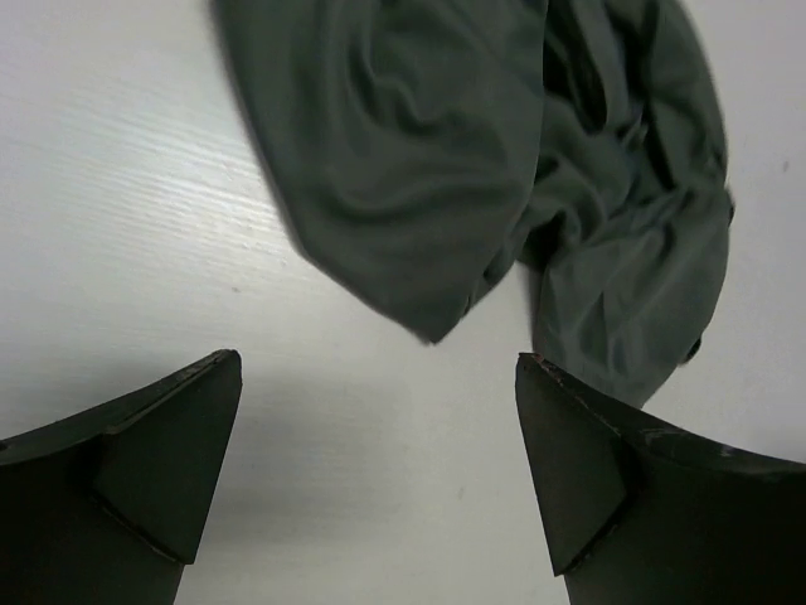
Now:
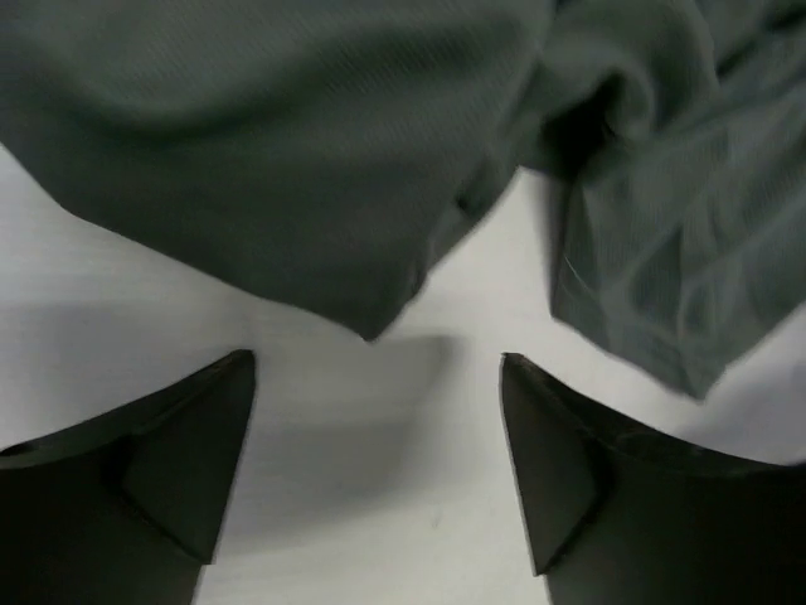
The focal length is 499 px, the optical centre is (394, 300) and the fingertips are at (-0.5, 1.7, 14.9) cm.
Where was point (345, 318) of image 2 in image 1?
[422, 328]
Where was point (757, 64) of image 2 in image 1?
[628, 217]
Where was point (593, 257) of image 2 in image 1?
[556, 312]
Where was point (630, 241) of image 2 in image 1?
[576, 302]
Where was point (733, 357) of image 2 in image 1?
[647, 397]
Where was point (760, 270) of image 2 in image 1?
[651, 332]
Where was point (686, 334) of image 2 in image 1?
[615, 373]
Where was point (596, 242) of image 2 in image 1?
[557, 303]
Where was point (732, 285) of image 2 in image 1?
[637, 340]
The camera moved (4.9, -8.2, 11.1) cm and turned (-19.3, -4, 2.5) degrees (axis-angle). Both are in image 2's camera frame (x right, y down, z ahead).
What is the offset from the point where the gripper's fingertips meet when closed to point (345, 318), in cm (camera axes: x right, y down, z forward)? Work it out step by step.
Match in image 1: (422, 328)
Lens distortion: small
With the camera's turn undone = (422, 328) rotated by (19.3, 4, -2.5) degrees = (457, 154)
Shift in y = 154 − 318 = -164 px
Pixels from centre = 154 − 300 = -146 px
Depth = (focal length × move down − pixels from centre × move ahead) / shift = (499 × (-8.2) − (-146) × 11.1) / (-164) = (-4091.8 − (-1620.6)) / (-164) = -2471.2 / (-164) = 15.1 cm
Right of the camera = (x − centre x) × depth / focal length = (345 − 394) × 15.1 / 499 = -1.5 cm
Down from the camera = (y − centre y) × depth / focal length = (318 − 300) × 15.1 / 499 = 0.5 cm
From the fingertips = (right, down, depth) − fingertips = (-1.5, 0.5, 15.1) − (-0.5, 1.7, 14.9) = (-1.0, -1.2, 0.2) cm
Between the fingers? maybe
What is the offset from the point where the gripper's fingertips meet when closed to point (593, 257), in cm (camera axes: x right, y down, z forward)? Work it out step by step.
Match in image 1: (556, 312)
Lens distortion: small
With the camera's turn undone = (556, 312) rotated by (19.3, 4, -2.5) degrees = (602, 128)
Shift in y = 128 − 257 = -129 px
Pixels from centre = 128 − 300 = -172 px
Depth = (focal length × move down − pixels from centre × move ahead) / shift = (499 × (-8.2) − (-172) × 11.1) / (-129) = (-4091.8 − (-1909.2)) / (-129) = -2182.6 / (-129) = 16.9 cm
Right of the camera = (x − centre x) × depth / focal length = (593 − 394) × 16.9 / 499 = 6.7 cm
Down from the camera = (y − centre y) × depth / focal length = (257 − 300) × 16.9 / 499 = -1.5 cm
From the fingertips = (right, down, depth) − fingertips = (6.7, -1.5, 16.9) − (-0.5, 1.7, 14.9) = (7.2, -3.2, 2.0) cm
Between the fingers? no
